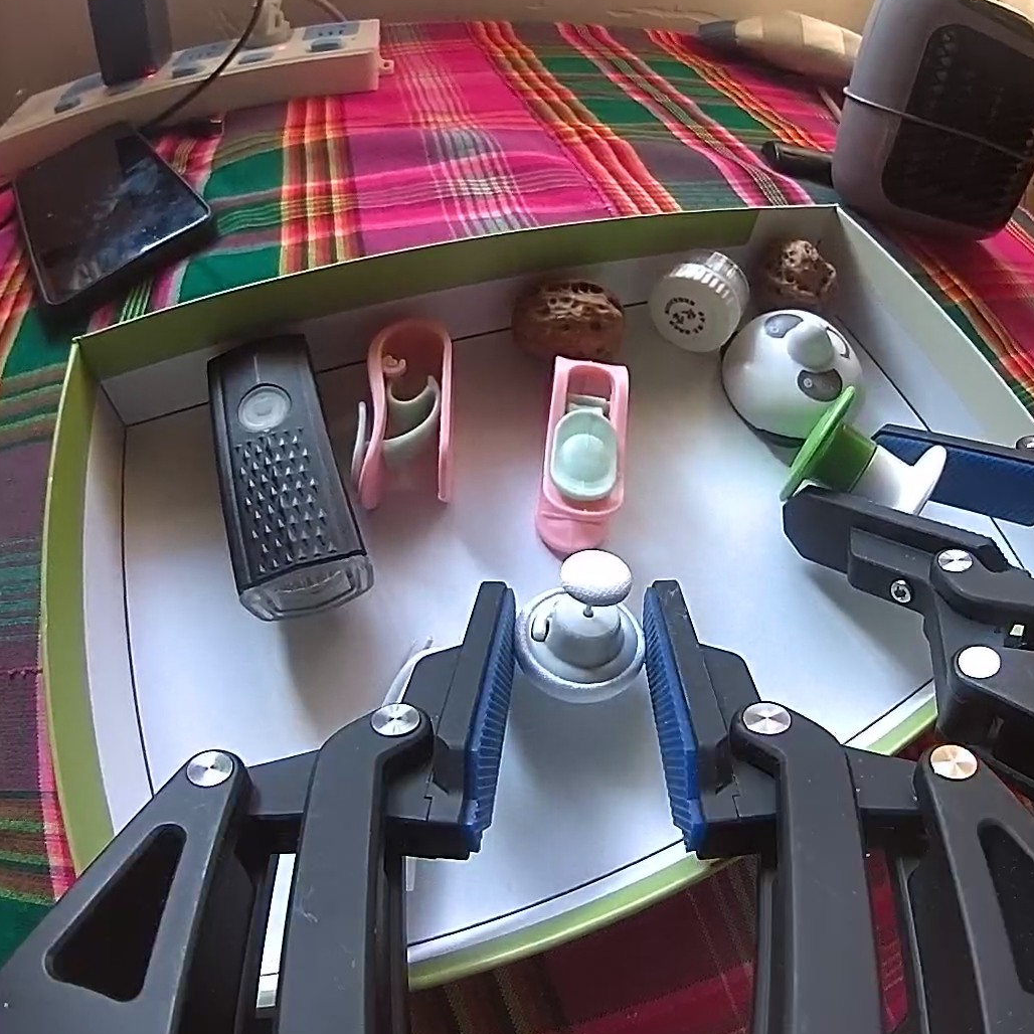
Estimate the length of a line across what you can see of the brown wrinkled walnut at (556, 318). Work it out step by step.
Actual size ≈ 2.9 cm
Edges: (513, 315), (624, 323)
Size in the image = √((624 − 513)² + (323 − 315)²) = 111 px
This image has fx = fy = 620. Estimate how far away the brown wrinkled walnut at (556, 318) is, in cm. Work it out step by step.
Depth = focal length × actual size / size in the image = 620 × 2.9 / 111 = 16.2 cm
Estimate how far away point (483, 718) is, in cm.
8.2
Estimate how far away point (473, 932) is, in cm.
8.8
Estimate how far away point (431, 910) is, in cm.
9.0
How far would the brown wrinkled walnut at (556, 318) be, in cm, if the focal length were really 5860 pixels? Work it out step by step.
Depth = focal length × actual size / size in the image = 5860 × 2.9 / 111 = 153.1 cm
